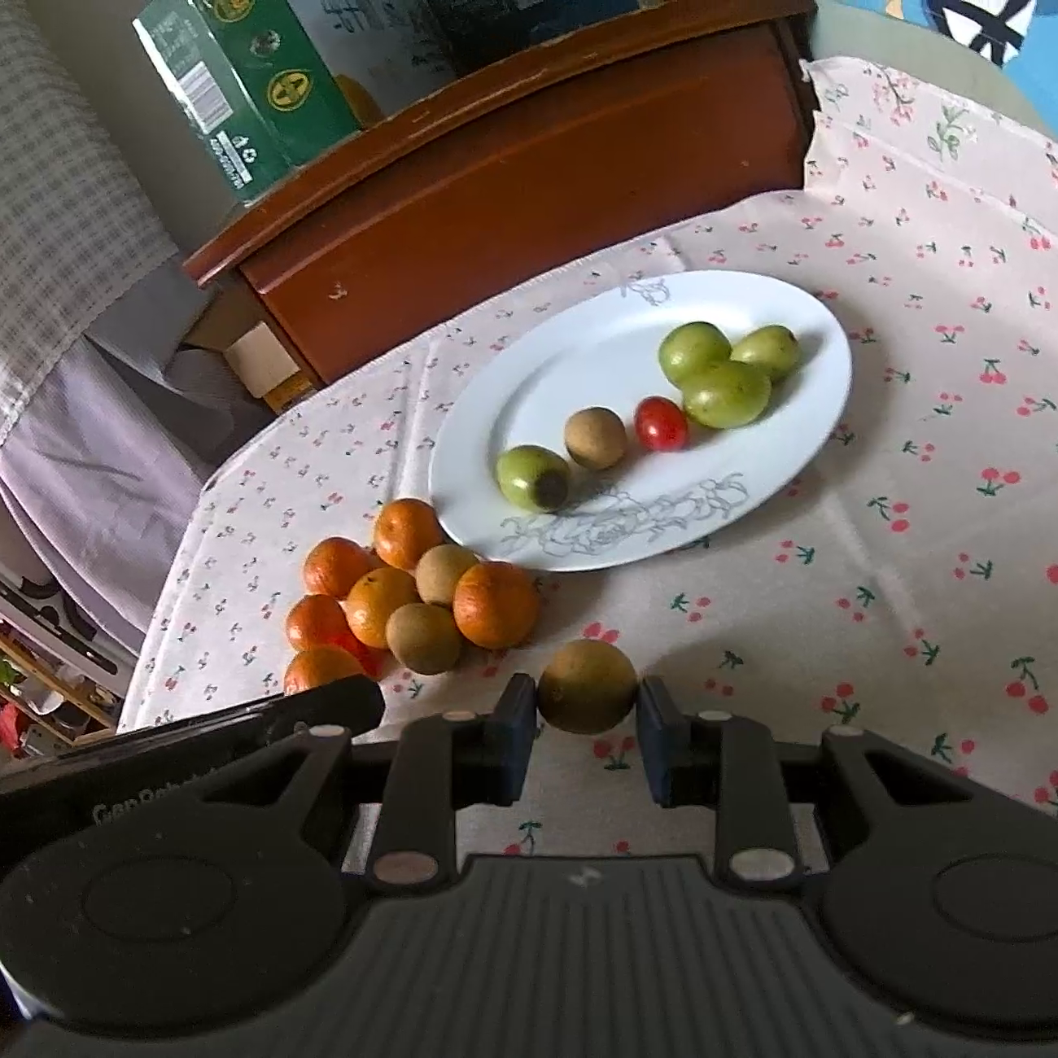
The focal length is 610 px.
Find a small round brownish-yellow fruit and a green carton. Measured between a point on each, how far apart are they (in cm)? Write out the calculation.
Small round brownish-yellow fruit: at (588, 684), depth ≈ 13.6 cm
Green carton: at (246, 90), depth ≈ 26.9 cm
Difference in the image plane ≈ 40.4 cm
Depth difference = 26.9 − 13.6 = 13.3 cm
Distance = √(difference in the image plane² + depth difference²) = √(40.4² + 13.3²) = 42.5 cm
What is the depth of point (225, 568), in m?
0.354
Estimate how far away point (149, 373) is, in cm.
49.3
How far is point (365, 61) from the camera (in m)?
0.318
